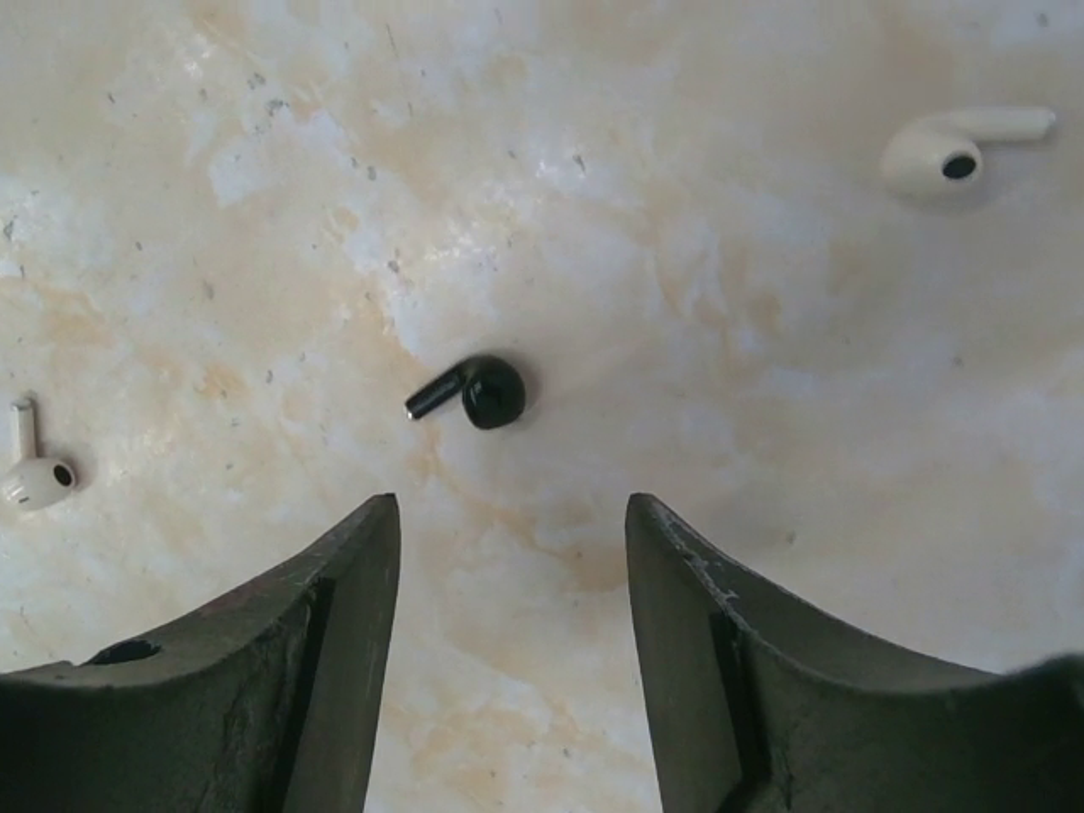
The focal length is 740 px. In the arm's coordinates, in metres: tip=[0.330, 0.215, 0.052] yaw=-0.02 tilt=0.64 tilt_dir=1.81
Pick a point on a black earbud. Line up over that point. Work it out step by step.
Black earbud: pixel (485, 376)
Spot straight below the gripper: (542, 456)
Gap right in the picture ~ -0.012 m
Gap up in the picture ~ 0.022 m
Picture right, in the arm's axes = (cos(yaw), sin(yaw)) = (cos(-0.02), sin(-0.02)) = (1.000, -0.020)
Picture up, in the arm's axes = (-sin(yaw), cos(yaw)) = (0.020, 1.000)
Move = gap right * picture right + gap up * picture up = -0.012 * (1.000, -0.020) + 0.022 * (0.020, 1.000) = (-0.012, 0.022) m
Goal = tip + move = (0.330, 0.215) + (-0.012, 0.022) = (0.318, 0.237) m
Distance to move = sqrt((-0.012)**2 + 0.022**2) = 0.025 m
Lined up to begin with (within 0.02 m)? 0.025 >= 0.02, so no
